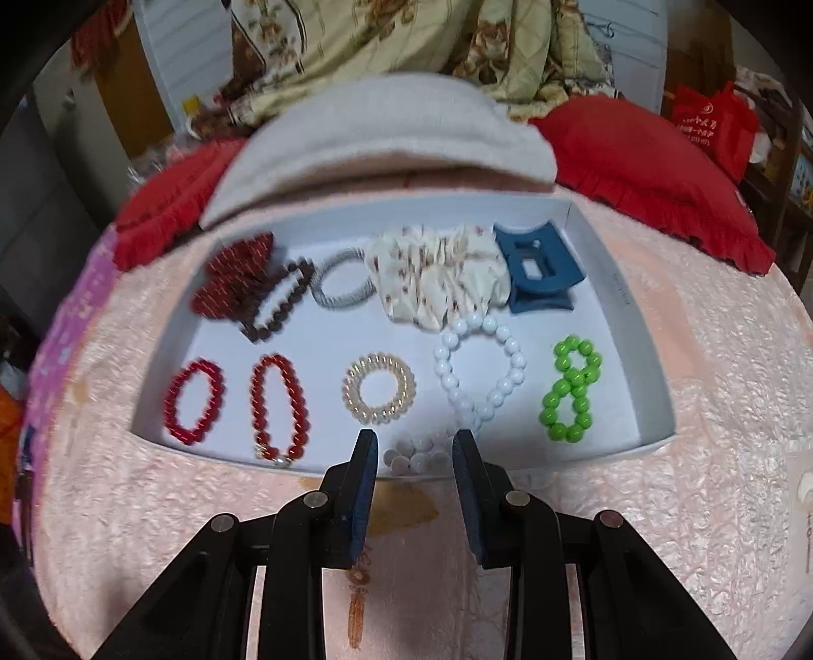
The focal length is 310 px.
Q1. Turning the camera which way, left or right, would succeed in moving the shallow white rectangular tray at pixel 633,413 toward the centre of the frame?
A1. Right

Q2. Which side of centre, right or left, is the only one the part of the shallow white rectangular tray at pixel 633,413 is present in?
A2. Right

